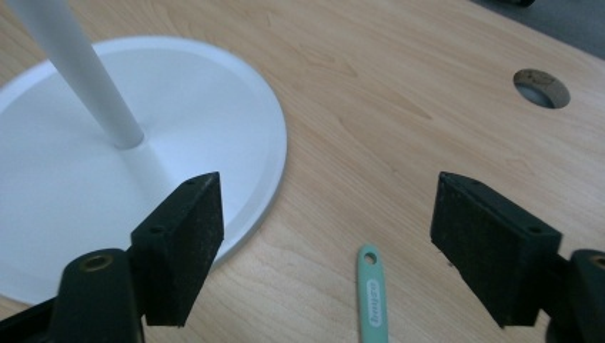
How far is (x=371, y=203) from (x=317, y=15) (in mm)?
204

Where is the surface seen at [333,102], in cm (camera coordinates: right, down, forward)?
(2.6, -5.6, 24.7)

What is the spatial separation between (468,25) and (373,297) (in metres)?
0.29

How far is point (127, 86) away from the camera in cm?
22.8

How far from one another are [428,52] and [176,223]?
29.0cm

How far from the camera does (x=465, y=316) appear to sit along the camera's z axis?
6.81 inches

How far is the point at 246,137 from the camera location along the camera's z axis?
21.1 centimetres

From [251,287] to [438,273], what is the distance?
0.362 feet

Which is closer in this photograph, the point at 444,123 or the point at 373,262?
the point at 373,262

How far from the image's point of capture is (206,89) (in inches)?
9.11

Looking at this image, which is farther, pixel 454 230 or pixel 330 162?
pixel 330 162

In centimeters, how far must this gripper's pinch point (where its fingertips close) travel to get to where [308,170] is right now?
10.2

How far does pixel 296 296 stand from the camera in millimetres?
172

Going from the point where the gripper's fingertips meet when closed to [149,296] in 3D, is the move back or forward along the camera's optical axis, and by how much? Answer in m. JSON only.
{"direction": "back", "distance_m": 0.044}

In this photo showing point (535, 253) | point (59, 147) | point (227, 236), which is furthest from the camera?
point (59, 147)

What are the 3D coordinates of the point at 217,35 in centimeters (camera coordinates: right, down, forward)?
(-7.6, -12.4, 27.9)

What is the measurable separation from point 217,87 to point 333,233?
13.7 centimetres

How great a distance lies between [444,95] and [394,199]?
0.377ft

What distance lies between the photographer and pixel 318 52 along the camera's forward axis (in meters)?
0.28

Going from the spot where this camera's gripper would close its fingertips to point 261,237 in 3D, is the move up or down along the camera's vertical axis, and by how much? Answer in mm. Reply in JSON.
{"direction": "down", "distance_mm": 31}

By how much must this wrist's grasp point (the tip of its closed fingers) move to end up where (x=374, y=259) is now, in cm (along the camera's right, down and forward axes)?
(3.5, 4.4, 7.2)

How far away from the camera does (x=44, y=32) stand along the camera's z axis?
124 mm

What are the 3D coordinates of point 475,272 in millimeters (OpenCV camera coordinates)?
(47, 27, 83)

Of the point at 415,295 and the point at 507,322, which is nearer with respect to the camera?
the point at 507,322

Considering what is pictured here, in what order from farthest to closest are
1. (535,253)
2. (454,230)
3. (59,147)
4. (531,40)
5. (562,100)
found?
(531,40) → (562,100) → (59,147) → (454,230) → (535,253)

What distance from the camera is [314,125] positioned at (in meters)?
0.23

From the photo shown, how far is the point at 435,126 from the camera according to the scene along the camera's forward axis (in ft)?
0.80
